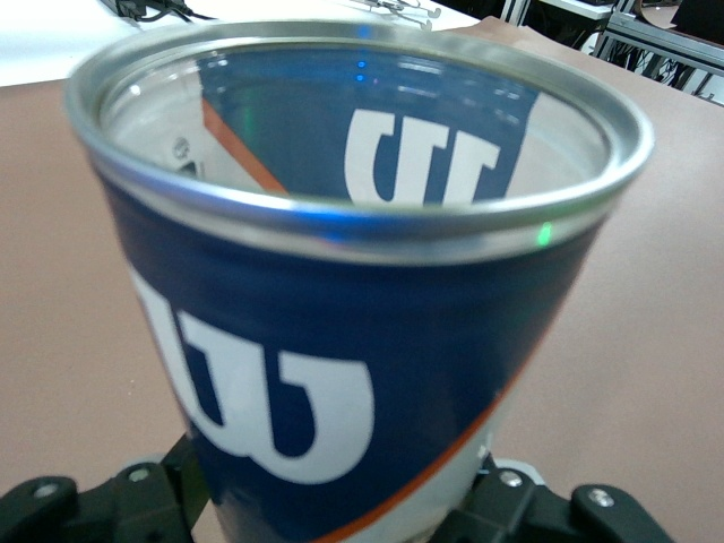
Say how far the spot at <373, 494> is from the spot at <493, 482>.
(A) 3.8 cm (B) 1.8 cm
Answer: (A)
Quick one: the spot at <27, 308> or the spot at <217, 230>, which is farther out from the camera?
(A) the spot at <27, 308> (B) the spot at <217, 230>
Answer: (A)
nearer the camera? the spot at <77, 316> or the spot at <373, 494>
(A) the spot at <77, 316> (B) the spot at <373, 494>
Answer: (B)
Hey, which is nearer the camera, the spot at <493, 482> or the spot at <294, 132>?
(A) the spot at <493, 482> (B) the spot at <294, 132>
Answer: (A)
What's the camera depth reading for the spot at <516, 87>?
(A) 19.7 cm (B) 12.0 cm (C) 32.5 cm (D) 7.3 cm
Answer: (B)
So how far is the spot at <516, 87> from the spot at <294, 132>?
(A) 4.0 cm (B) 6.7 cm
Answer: (B)
